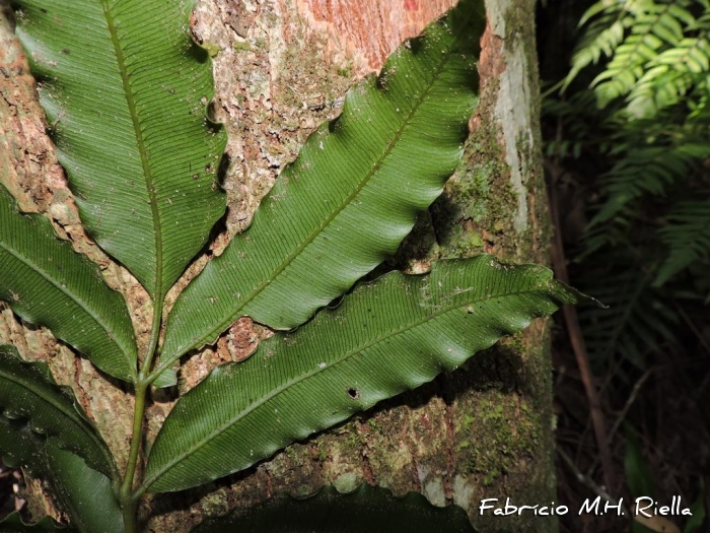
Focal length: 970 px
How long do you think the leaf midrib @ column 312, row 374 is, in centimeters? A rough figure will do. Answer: 13 cm
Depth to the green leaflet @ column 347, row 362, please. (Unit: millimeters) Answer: 288 mm
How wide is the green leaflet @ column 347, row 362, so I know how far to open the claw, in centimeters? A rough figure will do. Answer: 3 cm
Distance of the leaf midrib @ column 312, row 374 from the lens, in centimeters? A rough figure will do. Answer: 29 cm
